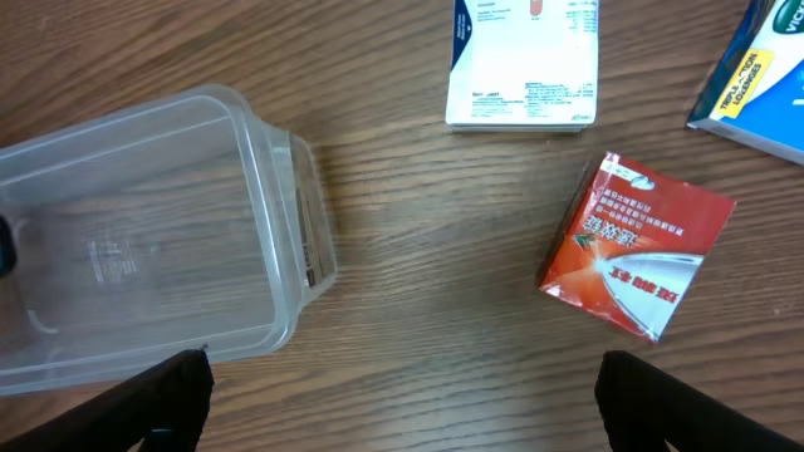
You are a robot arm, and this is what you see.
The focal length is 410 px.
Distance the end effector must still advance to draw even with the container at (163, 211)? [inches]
Estimated 8.7 inches.
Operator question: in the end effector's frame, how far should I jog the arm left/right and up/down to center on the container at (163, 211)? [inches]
It's 7.3 inches left and 2.1 inches down in the gripper's frame.
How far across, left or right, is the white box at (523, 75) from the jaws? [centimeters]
Probably 6.7 centimeters right.
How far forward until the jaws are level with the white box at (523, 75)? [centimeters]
About 16.3 centimeters, forward only.
